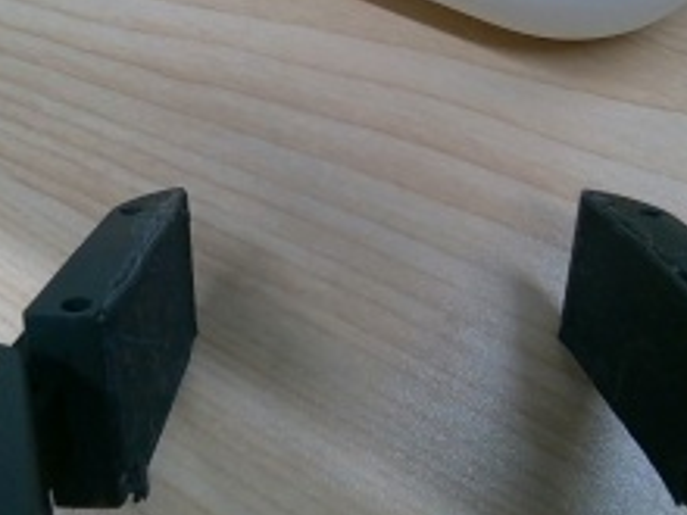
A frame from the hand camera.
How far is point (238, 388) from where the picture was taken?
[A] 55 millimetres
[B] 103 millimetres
B
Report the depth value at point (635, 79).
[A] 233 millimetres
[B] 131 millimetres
B
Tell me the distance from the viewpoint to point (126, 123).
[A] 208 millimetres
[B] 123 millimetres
B
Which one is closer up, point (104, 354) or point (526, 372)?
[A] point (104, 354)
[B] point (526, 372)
A
